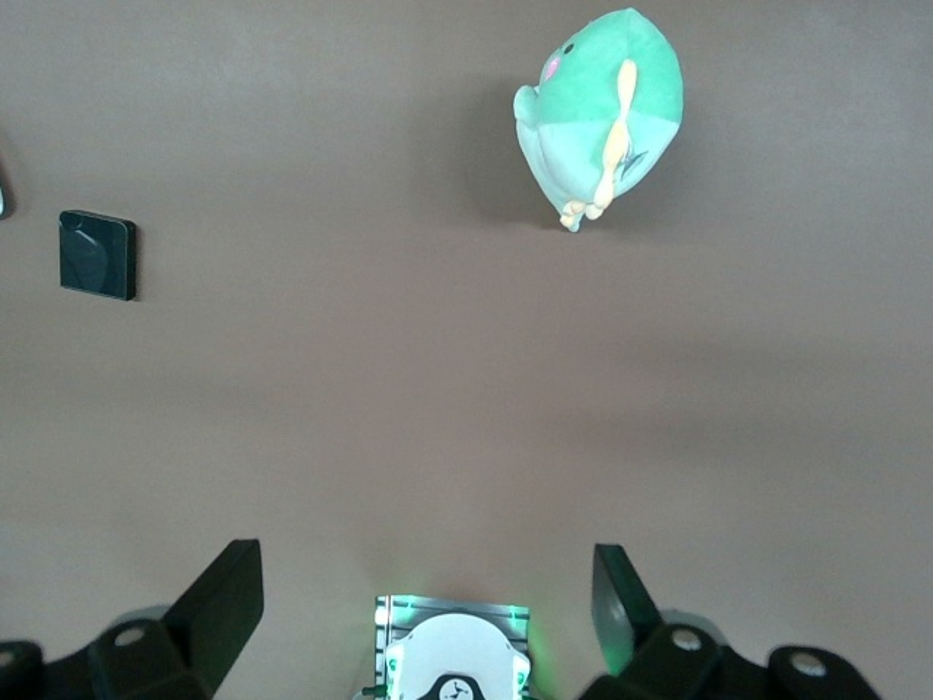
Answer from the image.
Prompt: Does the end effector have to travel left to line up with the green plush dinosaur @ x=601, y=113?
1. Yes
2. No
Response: 2

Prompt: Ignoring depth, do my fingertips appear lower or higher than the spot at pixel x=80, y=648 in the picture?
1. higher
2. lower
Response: 1

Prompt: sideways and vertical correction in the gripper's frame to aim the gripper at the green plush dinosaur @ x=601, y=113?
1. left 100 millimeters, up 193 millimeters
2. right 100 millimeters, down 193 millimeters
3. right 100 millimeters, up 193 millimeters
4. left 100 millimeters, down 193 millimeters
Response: 3

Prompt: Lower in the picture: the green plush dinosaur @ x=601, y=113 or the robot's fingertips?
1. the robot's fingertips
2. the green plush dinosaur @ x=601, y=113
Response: 1

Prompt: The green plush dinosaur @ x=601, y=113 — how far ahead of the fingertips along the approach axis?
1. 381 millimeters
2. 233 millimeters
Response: 2

